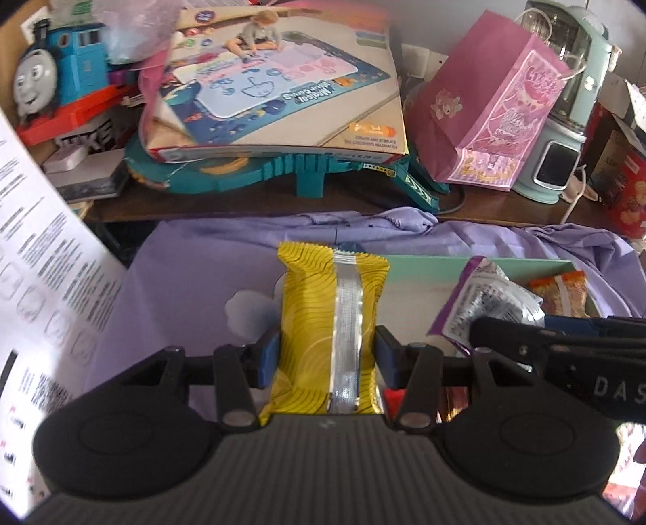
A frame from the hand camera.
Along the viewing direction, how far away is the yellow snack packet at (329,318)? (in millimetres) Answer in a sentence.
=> The camera is separated from the yellow snack packet at (329,318) by 145 mm.
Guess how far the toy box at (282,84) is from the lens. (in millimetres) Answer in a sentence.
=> The scene depth at the toy box at (282,84) is 315 mm.
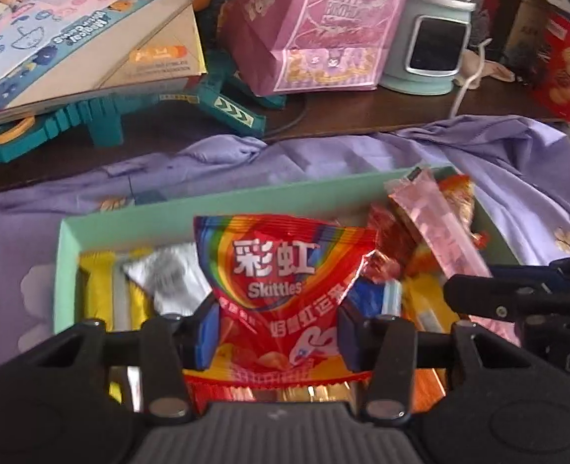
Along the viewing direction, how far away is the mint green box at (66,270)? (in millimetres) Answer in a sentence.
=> The camera is separated from the mint green box at (66,270) by 254 mm.
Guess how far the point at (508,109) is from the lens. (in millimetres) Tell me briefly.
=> The scene depth at the point at (508,109) is 585 mm.
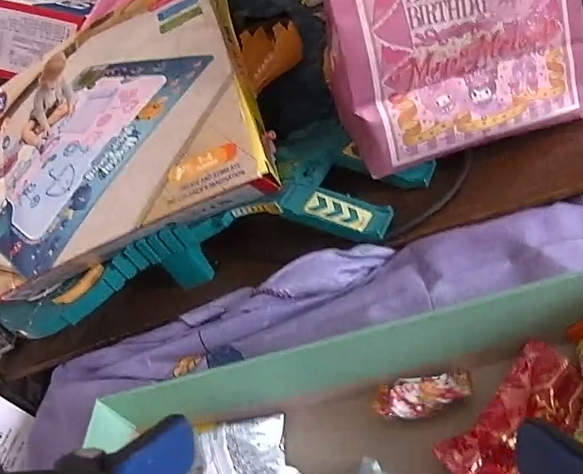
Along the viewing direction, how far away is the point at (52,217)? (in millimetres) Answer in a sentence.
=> The camera is separated from the point at (52,217) by 427 mm.
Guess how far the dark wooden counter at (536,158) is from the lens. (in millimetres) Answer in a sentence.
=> The scene depth at the dark wooden counter at (536,158) is 384 mm.
